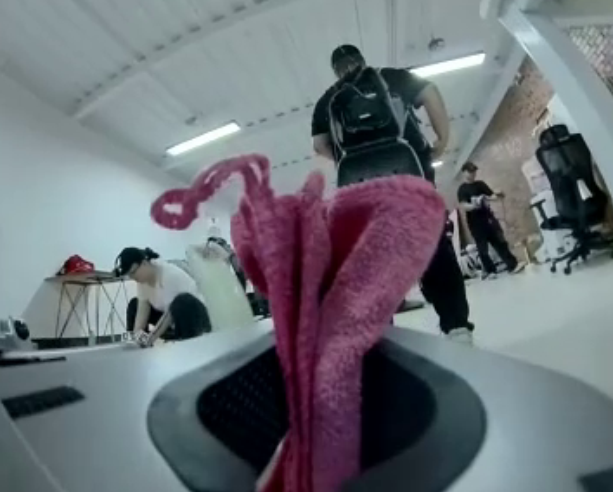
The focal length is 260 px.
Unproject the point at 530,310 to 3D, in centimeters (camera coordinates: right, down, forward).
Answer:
(117.8, 40.4, 114.3)

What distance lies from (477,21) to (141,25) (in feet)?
12.61

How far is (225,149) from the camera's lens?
4224mm

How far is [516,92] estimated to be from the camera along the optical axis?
2.58 metres

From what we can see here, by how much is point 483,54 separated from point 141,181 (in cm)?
524.0

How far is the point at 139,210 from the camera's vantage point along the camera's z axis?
145.41 inches

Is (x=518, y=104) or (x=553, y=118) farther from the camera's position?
(x=518, y=104)

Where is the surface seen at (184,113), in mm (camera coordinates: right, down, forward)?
(-1770, -1808, 3194)

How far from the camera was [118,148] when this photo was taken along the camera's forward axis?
3330 mm

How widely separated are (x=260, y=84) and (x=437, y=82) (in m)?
2.61

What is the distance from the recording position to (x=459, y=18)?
6.597 feet

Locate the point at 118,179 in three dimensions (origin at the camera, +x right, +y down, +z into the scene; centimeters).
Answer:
(-281.4, -87.4, 334.2)

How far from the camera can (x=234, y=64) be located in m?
2.52

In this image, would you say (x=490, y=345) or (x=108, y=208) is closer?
(x=490, y=345)

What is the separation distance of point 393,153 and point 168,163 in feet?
14.48

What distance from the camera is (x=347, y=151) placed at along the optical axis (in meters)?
0.99

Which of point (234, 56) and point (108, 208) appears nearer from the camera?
point (234, 56)

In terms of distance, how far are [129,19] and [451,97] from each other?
462.8cm

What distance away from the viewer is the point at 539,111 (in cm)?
229.3

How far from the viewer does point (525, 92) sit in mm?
2408

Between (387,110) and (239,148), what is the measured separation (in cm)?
382.1

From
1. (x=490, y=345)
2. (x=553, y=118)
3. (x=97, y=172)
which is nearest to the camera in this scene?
(x=490, y=345)

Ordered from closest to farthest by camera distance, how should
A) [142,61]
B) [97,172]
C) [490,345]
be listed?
1. [490,345]
2. [142,61]
3. [97,172]
